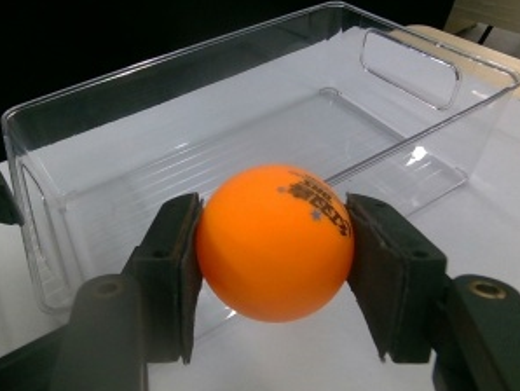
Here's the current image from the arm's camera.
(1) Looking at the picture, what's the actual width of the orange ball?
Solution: Looks like 1.4 inches.
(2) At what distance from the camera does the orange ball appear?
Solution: 3.0 inches.
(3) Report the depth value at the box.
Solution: About 13.4 inches.
